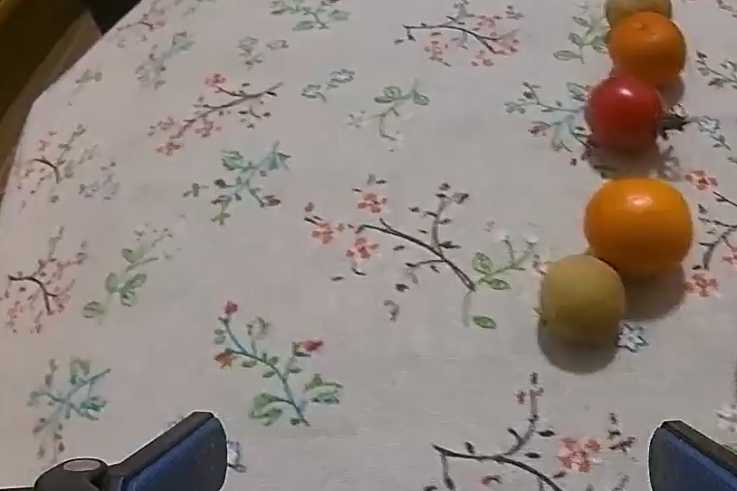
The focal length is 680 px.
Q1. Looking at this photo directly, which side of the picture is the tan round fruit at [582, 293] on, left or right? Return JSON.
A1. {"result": "right"}

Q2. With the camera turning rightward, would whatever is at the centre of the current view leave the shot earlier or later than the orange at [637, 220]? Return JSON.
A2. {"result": "earlier"}

